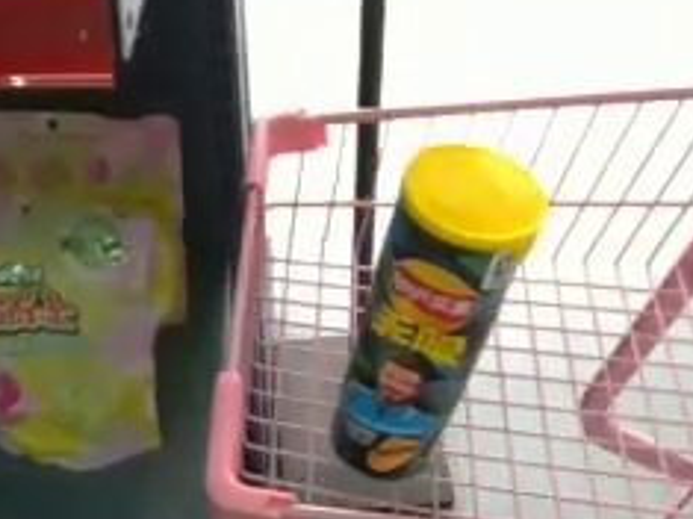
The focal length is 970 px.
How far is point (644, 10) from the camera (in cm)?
220.5
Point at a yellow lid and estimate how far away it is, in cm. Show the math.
Location: (470, 187)
Endpoints: (406, 181), (543, 215)
Span in the image = √((543 − 406)² + (215 − 181)²) = 141 px
Actual span ≈ 6.4 cm
Depth = focal length × actual span / span in the image = 970 × 6.4 / 141 = 44.0 cm
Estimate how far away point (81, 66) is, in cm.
36.7
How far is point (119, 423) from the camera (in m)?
0.670
